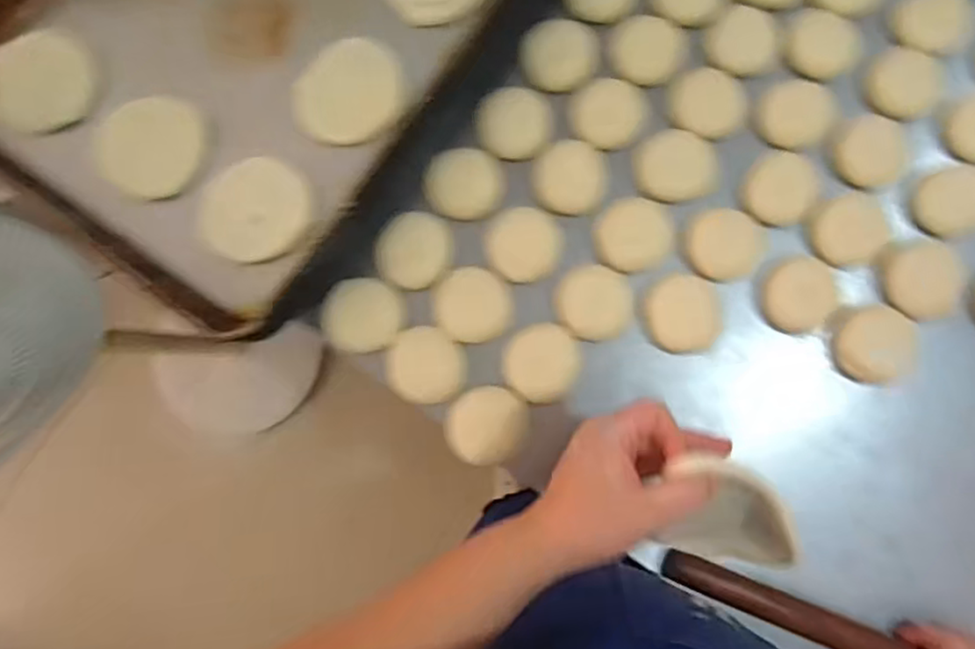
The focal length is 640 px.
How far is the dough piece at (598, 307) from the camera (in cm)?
57.2
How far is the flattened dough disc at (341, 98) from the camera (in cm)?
58.1
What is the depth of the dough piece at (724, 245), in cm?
58.0
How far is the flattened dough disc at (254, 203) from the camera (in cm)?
55.7
